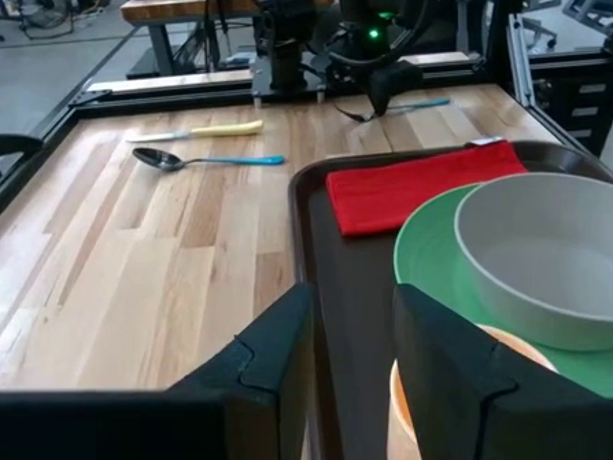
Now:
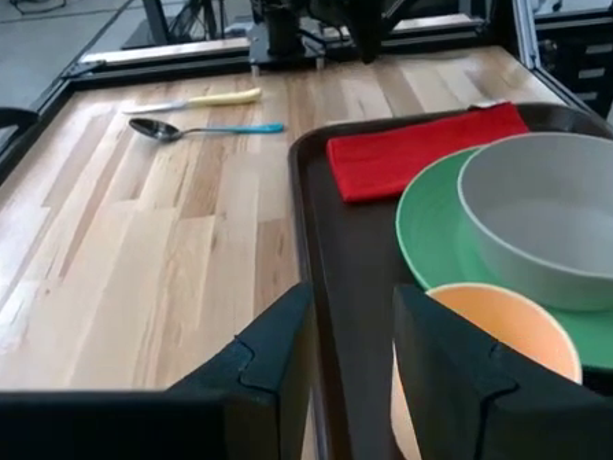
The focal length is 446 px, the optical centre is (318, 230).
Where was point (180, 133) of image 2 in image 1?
[182, 163]
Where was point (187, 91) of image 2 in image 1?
[190, 121]
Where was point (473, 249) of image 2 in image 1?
[470, 285]
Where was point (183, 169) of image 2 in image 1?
[184, 199]
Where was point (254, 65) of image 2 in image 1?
[256, 97]
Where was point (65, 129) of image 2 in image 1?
[68, 157]
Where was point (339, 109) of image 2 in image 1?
[339, 142]
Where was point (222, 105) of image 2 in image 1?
[224, 136]
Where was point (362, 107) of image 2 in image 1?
[362, 142]
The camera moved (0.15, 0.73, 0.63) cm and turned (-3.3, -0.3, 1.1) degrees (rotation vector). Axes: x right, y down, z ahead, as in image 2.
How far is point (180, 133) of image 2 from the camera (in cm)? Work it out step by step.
In image 1: (182, 163)
Lens distortion: small
Corrected for the turn = (182, 163) rotated by (3.3, 0.3, -1.1) degrees = (182, 139)
Shift in y = 139 − 133 = 6 px, too small to triangulate
Depth ≈ 59.7 cm
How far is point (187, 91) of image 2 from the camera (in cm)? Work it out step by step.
In image 1: (190, 121)
Lens distortion: small
Corrected for the turn = (190, 121) rotated by (3.3, 0.3, -1.1) degrees = (188, 96)
Shift in y = 96 − 91 = 5 px, too small to triangulate
Depth ≈ 71.7 cm
